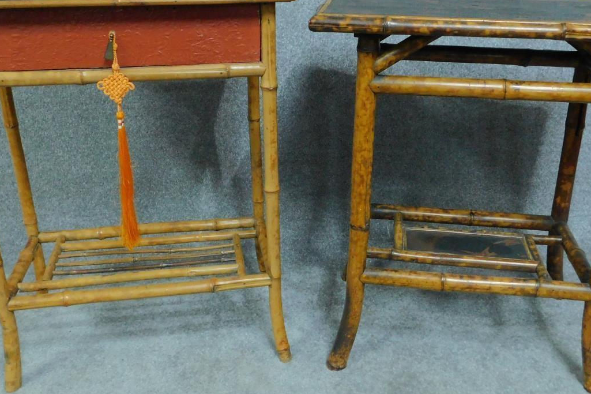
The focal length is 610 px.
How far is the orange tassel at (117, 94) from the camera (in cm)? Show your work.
Edges: (108, 39), (139, 239)
Actual span ≈ 35.0 cm
Span in the image = √((139 − 108)² + (239 − 39)²) = 202 px
Distance from the camera = focal length × actual span / span in the image = 610 × 35.0 / 202 = 105.7 cm
